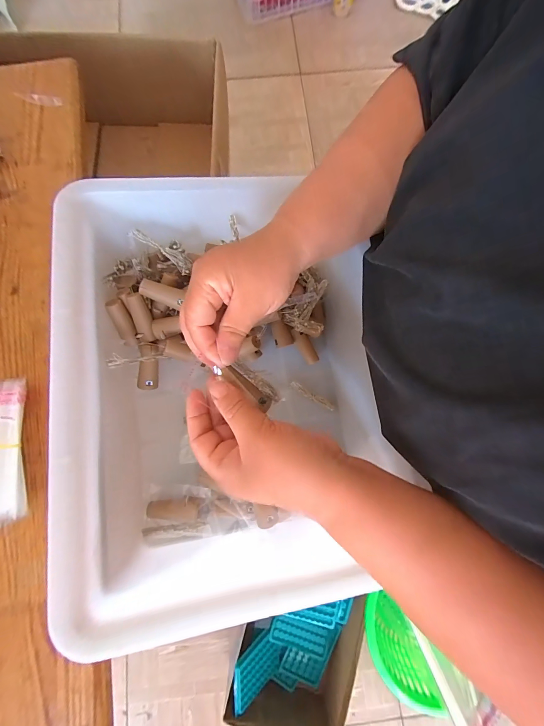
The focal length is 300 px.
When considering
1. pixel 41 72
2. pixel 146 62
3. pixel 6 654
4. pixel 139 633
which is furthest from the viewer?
pixel 146 62

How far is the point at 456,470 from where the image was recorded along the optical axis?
181mm

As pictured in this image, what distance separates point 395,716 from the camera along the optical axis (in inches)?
26.13

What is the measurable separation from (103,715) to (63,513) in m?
0.152

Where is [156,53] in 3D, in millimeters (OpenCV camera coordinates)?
(-181, -484, 467)

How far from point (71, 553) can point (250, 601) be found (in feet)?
0.430

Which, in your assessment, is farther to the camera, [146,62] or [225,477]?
[146,62]

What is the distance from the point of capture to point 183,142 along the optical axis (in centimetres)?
60.6

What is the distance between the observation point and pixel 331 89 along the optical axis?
983 millimetres

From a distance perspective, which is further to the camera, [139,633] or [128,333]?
[128,333]

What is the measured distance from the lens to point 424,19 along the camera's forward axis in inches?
42.37

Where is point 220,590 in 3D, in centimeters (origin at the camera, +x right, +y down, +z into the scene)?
(-3.9, 17.2, 22.5)

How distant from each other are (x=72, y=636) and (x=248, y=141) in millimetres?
1153

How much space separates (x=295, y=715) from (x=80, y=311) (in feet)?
2.722

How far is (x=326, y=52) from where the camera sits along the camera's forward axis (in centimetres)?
101.0

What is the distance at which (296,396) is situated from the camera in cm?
36.5

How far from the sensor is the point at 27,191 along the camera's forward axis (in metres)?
0.294

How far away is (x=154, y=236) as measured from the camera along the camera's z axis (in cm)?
32.3

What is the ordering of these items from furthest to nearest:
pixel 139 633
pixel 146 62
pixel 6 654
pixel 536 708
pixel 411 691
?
pixel 411 691 > pixel 146 62 > pixel 6 654 > pixel 139 633 > pixel 536 708

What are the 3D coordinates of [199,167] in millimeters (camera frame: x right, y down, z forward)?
(-154, -416, 635)

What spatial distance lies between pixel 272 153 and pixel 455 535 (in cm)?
108.5

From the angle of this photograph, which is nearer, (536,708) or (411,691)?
(536,708)

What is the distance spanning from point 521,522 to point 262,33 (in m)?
1.537
